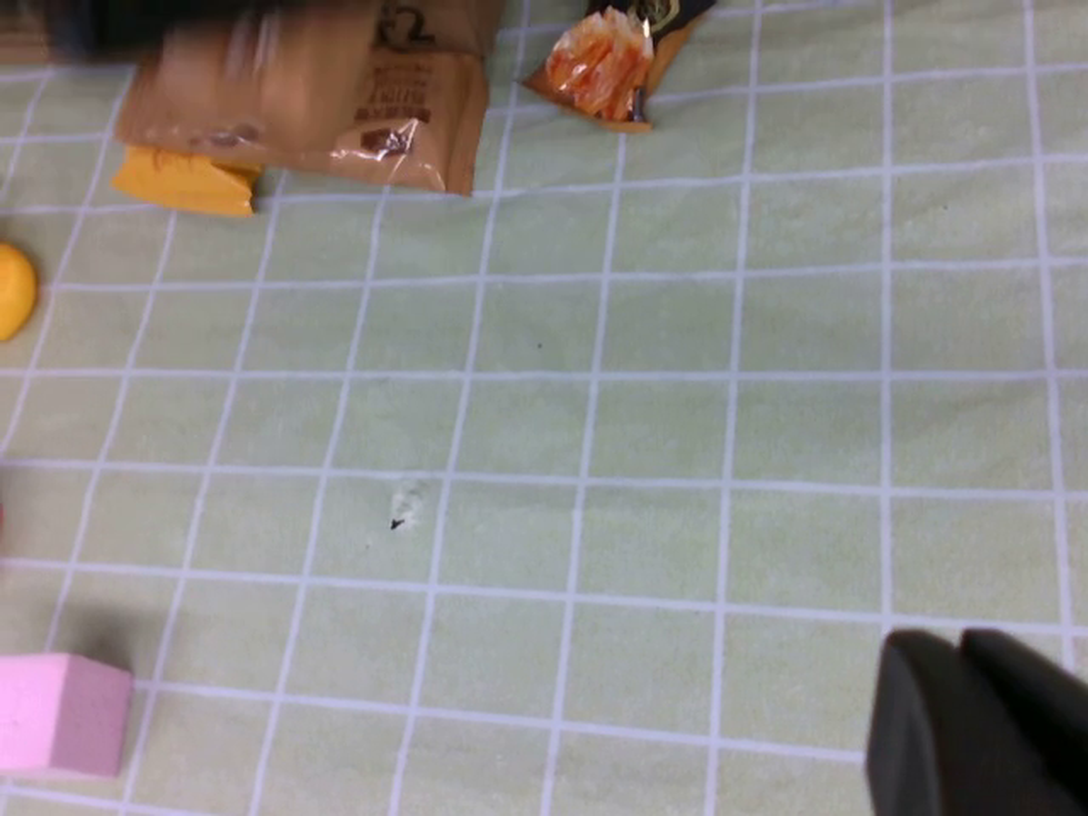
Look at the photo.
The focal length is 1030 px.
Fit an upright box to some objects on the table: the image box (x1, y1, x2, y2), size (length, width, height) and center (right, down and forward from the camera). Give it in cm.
brown plastic food package: [116, 49, 488, 196], [14.4, 5.6, 3.8], [-9.7, -11.2, 41.9] cm
orange packet: [112, 146, 262, 218], [6.4, 1.9, 2.3], [-14.8, -9.1, 43.2] cm

